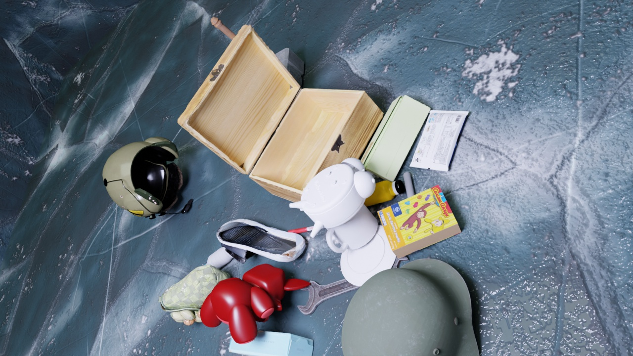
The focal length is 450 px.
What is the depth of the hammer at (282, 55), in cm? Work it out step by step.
Edges: (211, 17), (303, 78)
Real size across the view ≈ 30.0 cm
Apparent size = sqrt((303 - 211)^2 + (78 - 17)^2) = 110 px
Distance from the camera = focal length * real size / apparent size = 450 * 30.0 / 110 = 122.7 cm
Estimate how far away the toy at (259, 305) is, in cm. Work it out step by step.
Edges: (202, 321), (309, 283)
Real size across the view ≈ 24.3 cm
Apparent size = sqrt((309 - 202)^2 + (321 - 283)^2) = 114 px
Distance from the camera = focal length * real size / apparent size = 450 * 24.3 / 114 = 95.9 cm
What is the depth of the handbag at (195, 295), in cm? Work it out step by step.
Edges: (211, 265), (175, 321)
Real size across the view ≈ 16.7 cm
Apparent size = sqrt((211 - 175)^2 + (321 - 265)^2) = 67 px
Distance from the camera = focal length * real size / apparent size = 450 * 16.7 / 67 = 112.2 cm
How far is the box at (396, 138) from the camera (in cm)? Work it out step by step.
Edges: (414, 99), (375, 174)
Real size across the view ≈ 18.8 cm
Apparent size = sqrt((414 - 375)^2 + (174 - 99)^2) = 85 px
Distance from the camera = focal length * real size / apparent size = 450 * 18.8 / 85 = 99.5 cm
